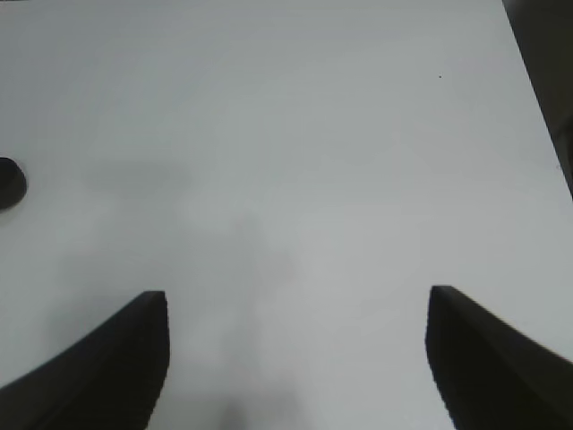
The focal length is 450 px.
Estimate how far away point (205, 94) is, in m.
0.454
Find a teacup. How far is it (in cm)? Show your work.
Location: (11, 184)
Edges: (13, 160), (13, 206)
Size in the image = 206 - 160 = 46 px
Actual size ≈ 3.9 cm
Distance = focal length · actual size / size in the image = 450 · 3.9 / 46 = 38.2 cm
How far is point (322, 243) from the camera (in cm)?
37.0
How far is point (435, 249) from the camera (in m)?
0.368
